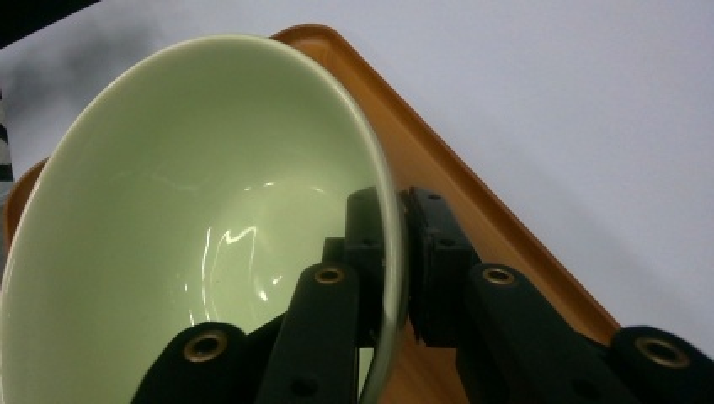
Is the spot at pixel <292, 110> less than 94 millimetres from the camera?
Answer: No
What distance separates the bowl seen at <186, 234> from the camera?
Answer: 159 millimetres
I need to know: is the spot at pixel <41, 58> nearer the camera than the spot at pixel <543, 118> is?
Answer: No
What is the depth value of the spot at pixel <374, 377>?
Answer: 68 millimetres
Could you estimate how far the spot at pixel <233, 209> is from the camera?
Answer: 162 millimetres
distance camera the spot at pixel <445, 292>
Answer: 74 millimetres
What's the camera depth reading for the spot at pixel <349, 253>?
Answer: 77 millimetres
